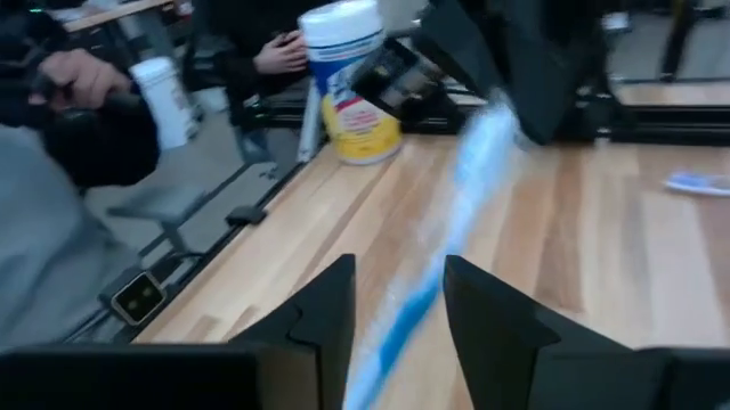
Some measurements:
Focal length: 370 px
(1) Horizontal and vertical move so the jaws point at the plastic-wrapped toothbrush at [487, 147]?
[a] right 33 mm, up 29 mm
[b] right 33 mm, down 29 mm
[c] left 33 mm, up 29 mm
[d] left 33 mm, down 29 mm
Solution: a
(2) Forward gap along the gripper's axis between gripper tips and the plastic-wrapped toothbrush at [487, 147]?
[a] 17 mm
[b] 35 mm
[c] 8 mm
Solution: b
